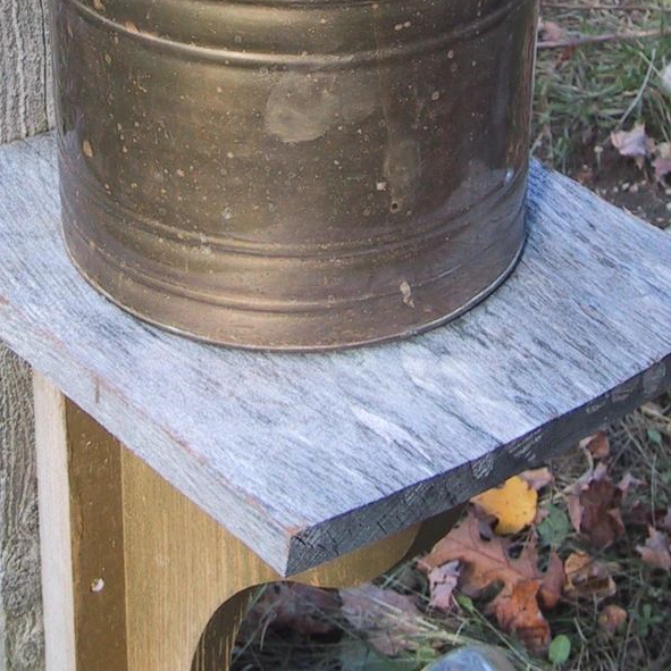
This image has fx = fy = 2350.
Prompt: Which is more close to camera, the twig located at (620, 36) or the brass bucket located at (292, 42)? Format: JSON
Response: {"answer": "brass bucket"}

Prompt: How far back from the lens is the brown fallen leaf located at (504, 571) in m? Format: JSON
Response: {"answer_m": 1.80}

